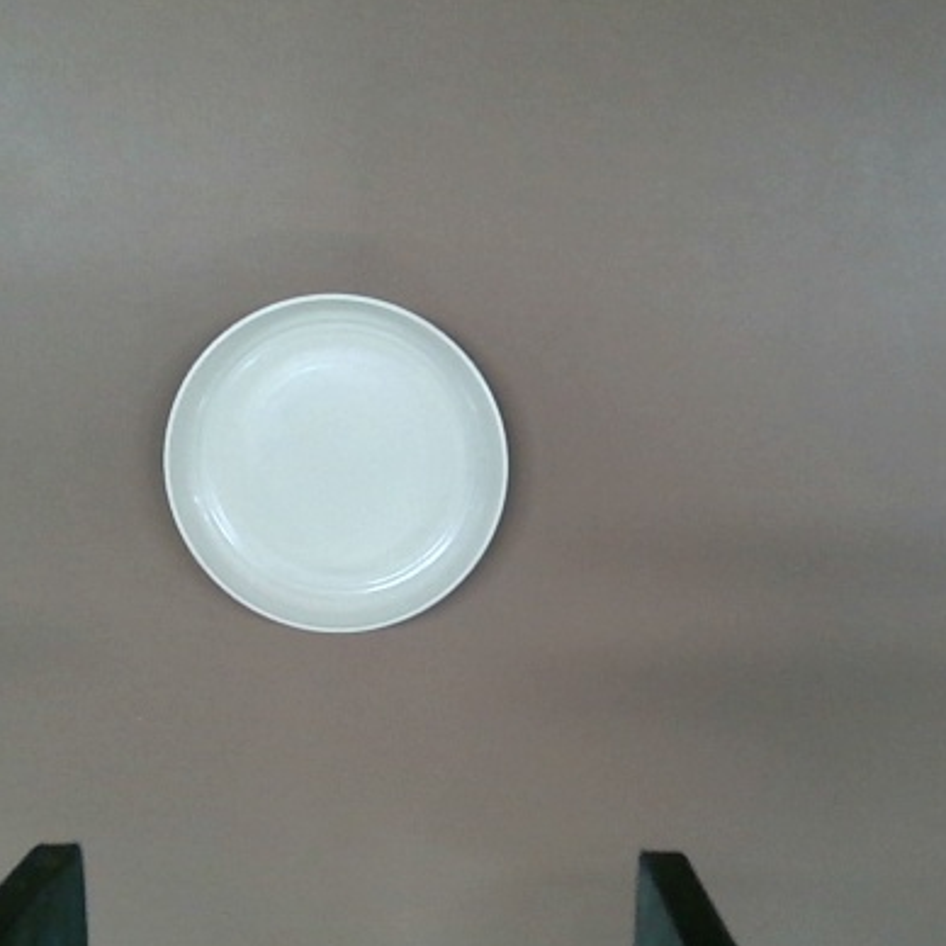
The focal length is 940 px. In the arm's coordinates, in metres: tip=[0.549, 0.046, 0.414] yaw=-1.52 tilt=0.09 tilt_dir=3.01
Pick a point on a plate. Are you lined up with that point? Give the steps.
Plate: at (336, 438)
Where the gripper would land: (417, 490)
Offset right in the image ≈ -0.047 m
Offset up in the image ≈ 0.031 m
Image right, in the arm's axes = (cos(yaw), sin(yaw)) = (cos(-1.52), sin(-1.52)) = (0.051, -0.999)
Image up, in the arm's axes = (-sin(yaw), cos(yaw)) = (0.999, 0.051)
Move = offset right × image right + offset up × image up = -0.047 × (0.051, -0.999) + 0.031 × (0.999, 0.051) = (0.029, 0.049) m
Target = tip + move = (0.549, 0.046) + (0.029, 0.049) = (0.578, 0.095) m
Distance to move = √(0.029² + 0.049²) = 0.057 m
Lined up (within 0.02 m)? 0.057 ≥ 0.02, so no
